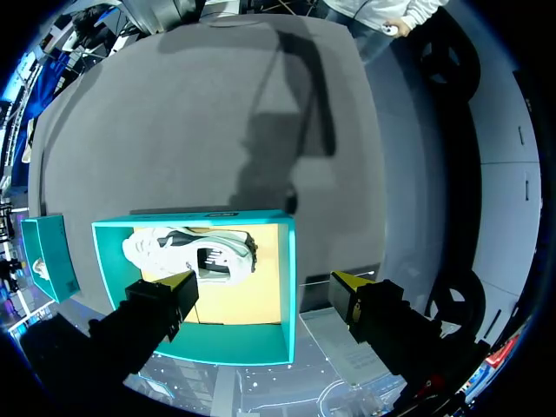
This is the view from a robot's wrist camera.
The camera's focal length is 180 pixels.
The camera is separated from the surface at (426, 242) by 43.2 cm.
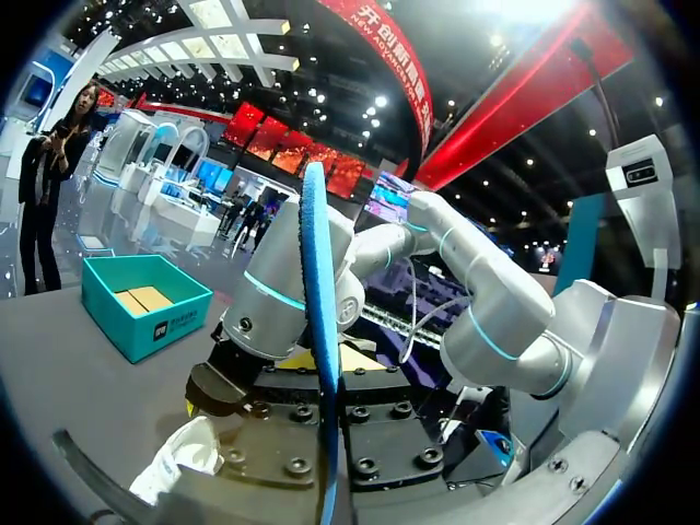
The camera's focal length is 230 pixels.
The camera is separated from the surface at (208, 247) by 421.0 cm.
